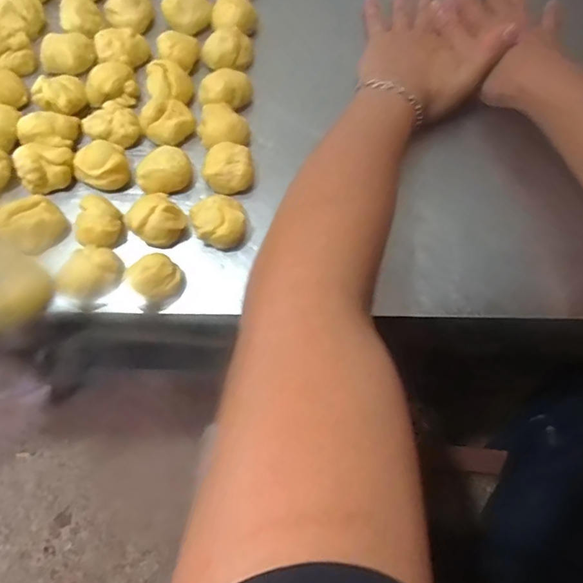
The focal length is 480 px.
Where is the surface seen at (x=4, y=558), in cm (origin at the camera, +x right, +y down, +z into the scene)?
(-58.5, 54.5, 98.4)

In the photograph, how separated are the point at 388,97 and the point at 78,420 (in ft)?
3.248

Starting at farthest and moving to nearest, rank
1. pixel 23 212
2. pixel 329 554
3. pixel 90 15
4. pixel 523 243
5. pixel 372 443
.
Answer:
pixel 90 15 → pixel 523 243 → pixel 23 212 → pixel 372 443 → pixel 329 554

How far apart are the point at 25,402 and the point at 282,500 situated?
43.07 inches

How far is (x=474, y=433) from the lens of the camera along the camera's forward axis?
990mm

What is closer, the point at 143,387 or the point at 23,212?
the point at 23,212

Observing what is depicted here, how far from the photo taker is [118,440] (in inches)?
42.29

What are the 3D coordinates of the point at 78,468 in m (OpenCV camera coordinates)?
(-0.466, 0.387, 1.056)

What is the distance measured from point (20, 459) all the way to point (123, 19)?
38.02 inches

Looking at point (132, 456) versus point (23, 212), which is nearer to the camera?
point (23, 212)

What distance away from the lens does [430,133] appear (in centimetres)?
48.3

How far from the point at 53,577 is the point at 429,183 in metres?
1.045

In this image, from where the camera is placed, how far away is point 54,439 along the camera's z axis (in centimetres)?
107.2

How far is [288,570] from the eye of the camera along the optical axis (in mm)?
153

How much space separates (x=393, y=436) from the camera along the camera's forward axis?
0.667ft

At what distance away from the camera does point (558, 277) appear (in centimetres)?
41.2

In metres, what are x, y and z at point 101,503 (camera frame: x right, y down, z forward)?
(-0.408, 0.455, 1.034)

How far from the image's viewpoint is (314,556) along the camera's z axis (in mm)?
156

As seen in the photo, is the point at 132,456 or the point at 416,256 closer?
the point at 416,256

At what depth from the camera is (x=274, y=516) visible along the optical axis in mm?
169

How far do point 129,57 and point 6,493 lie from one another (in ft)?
3.226

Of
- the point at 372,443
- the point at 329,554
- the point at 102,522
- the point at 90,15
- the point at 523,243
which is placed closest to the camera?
the point at 329,554

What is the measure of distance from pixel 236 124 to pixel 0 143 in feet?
0.670
